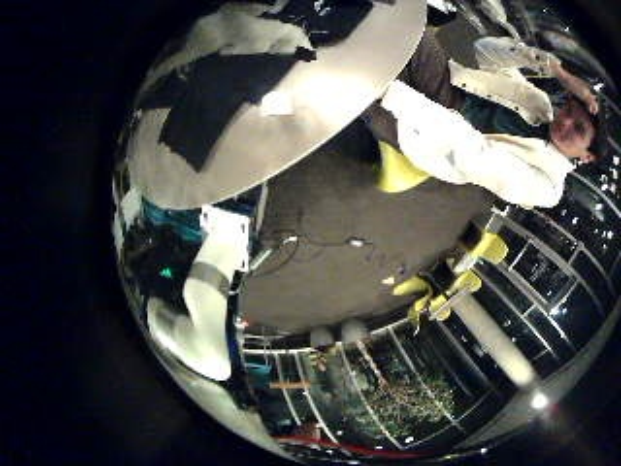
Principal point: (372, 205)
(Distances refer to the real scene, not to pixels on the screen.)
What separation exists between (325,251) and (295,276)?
466 mm

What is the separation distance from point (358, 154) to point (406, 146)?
2.037ft

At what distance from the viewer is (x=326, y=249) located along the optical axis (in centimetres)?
129.9

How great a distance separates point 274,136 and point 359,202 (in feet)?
3.360

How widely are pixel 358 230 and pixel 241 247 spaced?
108.2 cm

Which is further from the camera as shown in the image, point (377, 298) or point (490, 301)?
point (490, 301)

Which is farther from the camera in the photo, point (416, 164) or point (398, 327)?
point (398, 327)

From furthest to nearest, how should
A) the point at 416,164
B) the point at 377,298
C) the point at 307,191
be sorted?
the point at 377,298, the point at 307,191, the point at 416,164

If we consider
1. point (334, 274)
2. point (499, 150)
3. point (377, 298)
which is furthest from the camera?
point (377, 298)

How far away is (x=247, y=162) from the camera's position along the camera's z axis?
7.12 inches

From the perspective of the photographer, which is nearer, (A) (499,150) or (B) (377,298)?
(A) (499,150)

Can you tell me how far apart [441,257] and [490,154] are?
2.534 m

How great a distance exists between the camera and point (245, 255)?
288 mm

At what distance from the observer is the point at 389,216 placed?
1.403 metres

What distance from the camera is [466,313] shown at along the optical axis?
2.275m

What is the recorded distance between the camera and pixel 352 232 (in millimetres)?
1313

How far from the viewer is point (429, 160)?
0.460 meters

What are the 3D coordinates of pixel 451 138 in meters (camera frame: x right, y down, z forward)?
(0.195, -0.165, 0.315)

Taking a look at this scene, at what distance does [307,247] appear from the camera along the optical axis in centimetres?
120.1

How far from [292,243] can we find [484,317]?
3.727 meters

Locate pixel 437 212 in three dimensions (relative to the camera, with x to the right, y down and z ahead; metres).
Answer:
(0.798, 0.090, 1.697)

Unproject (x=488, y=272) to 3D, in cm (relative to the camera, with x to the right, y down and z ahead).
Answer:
(284.7, 166.6, 277.9)

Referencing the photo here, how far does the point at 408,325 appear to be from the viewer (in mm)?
2945
